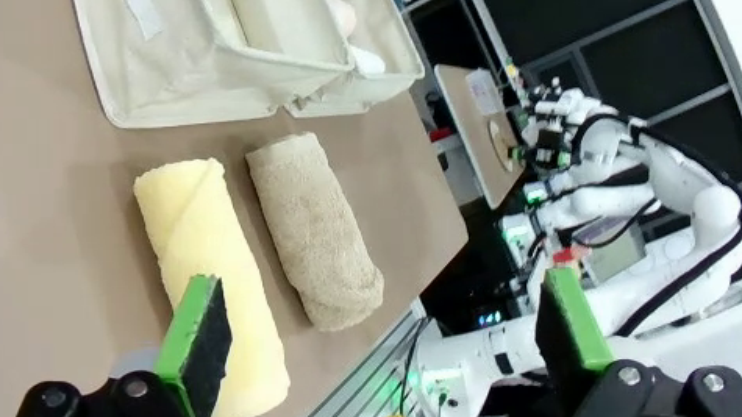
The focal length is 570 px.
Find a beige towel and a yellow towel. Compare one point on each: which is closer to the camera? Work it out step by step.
Beige towel: at (327, 263), depth ≈ 55.8 cm
Yellow towel: at (192, 224), depth ≈ 41.5 cm
Compare the depths: 41.5 < 55.8
Answer: yellow towel
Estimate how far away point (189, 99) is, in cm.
49.4
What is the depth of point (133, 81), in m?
0.448
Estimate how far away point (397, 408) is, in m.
0.945
